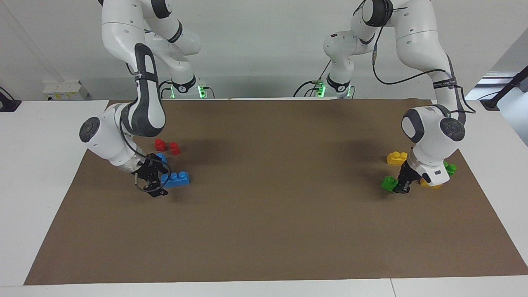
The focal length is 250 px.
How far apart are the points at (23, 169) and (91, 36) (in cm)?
100.2
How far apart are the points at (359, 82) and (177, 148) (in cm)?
156.1
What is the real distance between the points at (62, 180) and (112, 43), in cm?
61.1
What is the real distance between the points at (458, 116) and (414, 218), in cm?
38.1
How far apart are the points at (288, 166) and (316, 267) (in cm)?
38.1
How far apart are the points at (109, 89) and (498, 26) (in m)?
2.76
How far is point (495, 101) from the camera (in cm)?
124.4
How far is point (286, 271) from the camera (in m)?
0.80
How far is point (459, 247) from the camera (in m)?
0.85
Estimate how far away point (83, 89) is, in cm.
188.9
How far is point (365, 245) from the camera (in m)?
0.85
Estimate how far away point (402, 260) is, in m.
0.82
